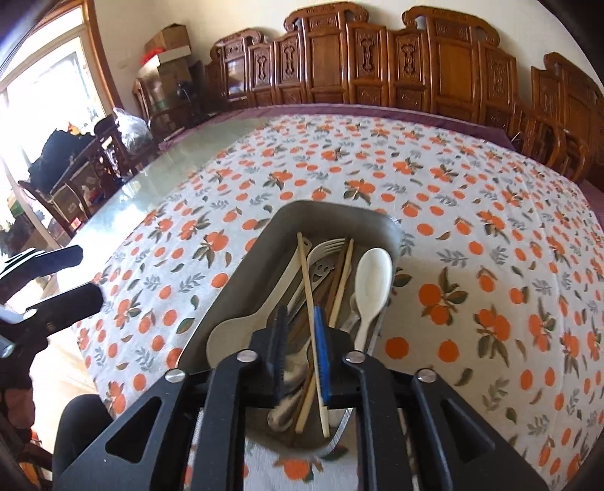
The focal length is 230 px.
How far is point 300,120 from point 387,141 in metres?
0.29

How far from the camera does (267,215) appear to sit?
31.9 centimetres

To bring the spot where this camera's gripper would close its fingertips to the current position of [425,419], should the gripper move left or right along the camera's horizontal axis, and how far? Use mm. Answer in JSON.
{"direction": "right", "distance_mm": 36}

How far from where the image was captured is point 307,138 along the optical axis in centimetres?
48.7

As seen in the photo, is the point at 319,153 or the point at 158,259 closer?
the point at 158,259

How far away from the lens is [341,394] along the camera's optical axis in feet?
0.22

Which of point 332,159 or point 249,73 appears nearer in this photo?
point 332,159

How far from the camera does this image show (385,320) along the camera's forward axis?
0.19 metres

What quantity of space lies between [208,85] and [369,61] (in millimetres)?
1291

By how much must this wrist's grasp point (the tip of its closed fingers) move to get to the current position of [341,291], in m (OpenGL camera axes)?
(0.037, 0.003, -0.080)

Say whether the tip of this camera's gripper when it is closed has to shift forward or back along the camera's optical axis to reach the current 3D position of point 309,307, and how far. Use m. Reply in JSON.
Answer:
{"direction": "forward", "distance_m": 0.066}

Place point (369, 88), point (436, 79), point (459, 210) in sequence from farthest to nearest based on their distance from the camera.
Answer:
point (369, 88) → point (436, 79) → point (459, 210)

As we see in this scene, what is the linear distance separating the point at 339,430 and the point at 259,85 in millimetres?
1714

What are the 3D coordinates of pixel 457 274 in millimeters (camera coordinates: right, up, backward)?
(166, -21, -206)

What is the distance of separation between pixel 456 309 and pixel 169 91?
81.21 inches

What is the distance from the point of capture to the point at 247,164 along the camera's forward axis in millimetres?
446

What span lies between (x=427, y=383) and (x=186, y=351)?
155mm

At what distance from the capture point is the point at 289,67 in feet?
3.56

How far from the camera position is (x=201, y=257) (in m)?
0.29

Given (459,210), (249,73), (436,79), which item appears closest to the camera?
(459,210)

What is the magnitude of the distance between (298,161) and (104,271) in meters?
0.42

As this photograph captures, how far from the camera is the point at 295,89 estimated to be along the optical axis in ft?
3.82

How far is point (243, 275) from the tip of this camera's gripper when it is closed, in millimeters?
87

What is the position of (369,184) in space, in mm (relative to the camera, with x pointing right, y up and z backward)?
(103, 106, -329)

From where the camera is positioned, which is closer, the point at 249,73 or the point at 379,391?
the point at 379,391

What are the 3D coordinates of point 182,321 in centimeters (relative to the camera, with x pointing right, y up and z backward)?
(-13.0, -7.3, -22.6)

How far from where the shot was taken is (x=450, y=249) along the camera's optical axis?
9.00 inches
